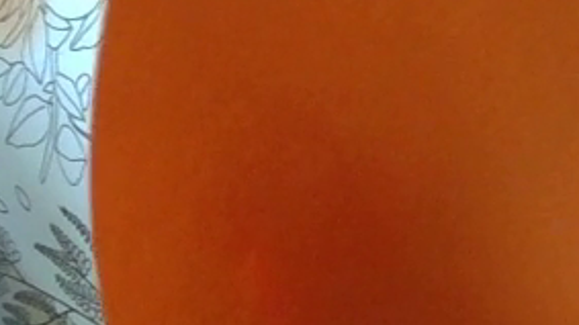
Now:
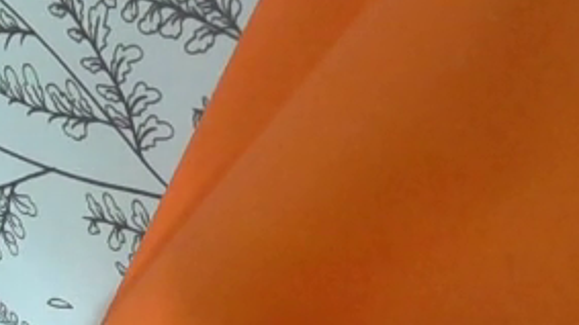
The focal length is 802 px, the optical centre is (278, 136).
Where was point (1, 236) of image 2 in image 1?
hidden
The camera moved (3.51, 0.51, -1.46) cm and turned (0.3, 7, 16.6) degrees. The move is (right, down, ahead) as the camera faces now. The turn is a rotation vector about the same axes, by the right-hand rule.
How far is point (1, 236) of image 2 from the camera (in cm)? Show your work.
Match in image 1: hidden, so can't triangulate
Depth ≈ 11.2 cm
